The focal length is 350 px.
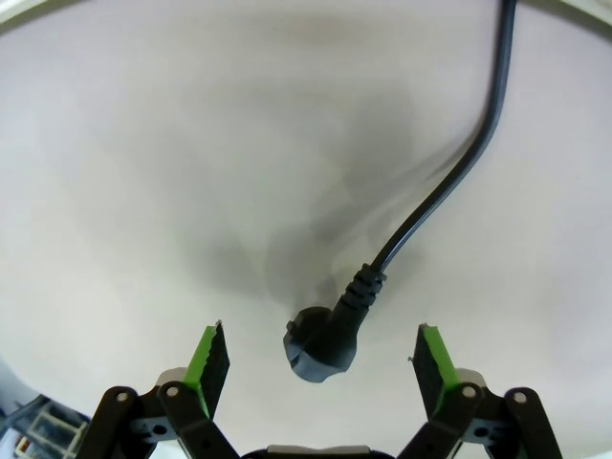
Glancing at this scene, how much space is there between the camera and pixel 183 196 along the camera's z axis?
173mm

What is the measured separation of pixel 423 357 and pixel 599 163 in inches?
5.50

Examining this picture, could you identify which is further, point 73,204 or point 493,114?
point 73,204

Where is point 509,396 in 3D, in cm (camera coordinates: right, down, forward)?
(6.0, 4.7, 8.2)

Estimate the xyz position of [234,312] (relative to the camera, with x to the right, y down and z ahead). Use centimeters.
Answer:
(-4.4, 4.6, 20.4)

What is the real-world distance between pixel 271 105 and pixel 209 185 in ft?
0.169

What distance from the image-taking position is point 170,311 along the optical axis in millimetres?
212

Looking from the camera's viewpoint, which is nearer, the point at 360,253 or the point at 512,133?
the point at 512,133

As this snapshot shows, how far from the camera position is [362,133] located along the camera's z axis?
14.8cm

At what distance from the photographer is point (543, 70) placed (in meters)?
0.120

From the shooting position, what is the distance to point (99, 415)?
0.077 metres

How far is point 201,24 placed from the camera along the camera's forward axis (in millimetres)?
132

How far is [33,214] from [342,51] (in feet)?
0.757

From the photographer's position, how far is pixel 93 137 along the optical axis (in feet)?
0.537

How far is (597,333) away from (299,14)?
27.5 cm

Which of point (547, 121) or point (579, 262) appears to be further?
point (579, 262)

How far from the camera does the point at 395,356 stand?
0.205 metres
